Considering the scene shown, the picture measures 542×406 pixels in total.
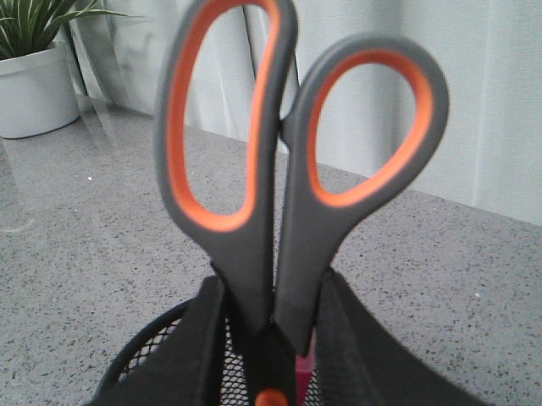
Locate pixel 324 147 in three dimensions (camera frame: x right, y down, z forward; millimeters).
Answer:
(57, -52, 465)

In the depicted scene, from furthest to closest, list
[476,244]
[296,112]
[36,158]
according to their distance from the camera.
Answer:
[36,158], [476,244], [296,112]

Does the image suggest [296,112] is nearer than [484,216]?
Yes

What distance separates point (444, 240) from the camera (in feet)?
1.087

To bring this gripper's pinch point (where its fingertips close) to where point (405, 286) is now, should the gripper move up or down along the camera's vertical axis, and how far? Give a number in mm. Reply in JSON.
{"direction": "down", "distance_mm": 33}

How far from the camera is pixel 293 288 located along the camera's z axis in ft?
0.390

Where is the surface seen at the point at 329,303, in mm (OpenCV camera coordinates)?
(13, 25, 96)

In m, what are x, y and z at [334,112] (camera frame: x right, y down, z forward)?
(0.063, -0.085, 0.434)

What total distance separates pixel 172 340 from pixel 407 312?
223 mm

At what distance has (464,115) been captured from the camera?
0.351 meters

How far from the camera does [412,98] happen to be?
406mm

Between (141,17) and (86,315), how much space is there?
471 millimetres

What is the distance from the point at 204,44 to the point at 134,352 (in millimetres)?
469

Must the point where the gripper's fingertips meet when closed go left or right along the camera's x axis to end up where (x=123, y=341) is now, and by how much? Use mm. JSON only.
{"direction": "left", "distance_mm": 101}

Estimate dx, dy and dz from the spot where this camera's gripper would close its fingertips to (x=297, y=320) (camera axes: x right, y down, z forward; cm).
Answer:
(0.6, 0.5, 0.3)

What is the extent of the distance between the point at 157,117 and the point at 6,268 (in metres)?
0.339

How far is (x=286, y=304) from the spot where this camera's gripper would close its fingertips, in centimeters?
0.4

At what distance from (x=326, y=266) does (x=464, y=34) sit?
28.3cm

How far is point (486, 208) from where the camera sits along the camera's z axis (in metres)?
0.359

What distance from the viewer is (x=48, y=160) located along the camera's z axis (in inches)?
23.72

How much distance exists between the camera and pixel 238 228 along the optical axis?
11.3 centimetres

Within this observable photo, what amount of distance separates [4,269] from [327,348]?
37.3 centimetres

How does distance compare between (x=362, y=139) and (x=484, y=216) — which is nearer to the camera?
(x=484, y=216)

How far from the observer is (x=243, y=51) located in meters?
0.501

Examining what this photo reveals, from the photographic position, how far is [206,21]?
108 mm

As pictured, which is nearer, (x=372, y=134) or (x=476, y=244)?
(x=476, y=244)

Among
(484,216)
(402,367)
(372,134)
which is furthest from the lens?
(372,134)
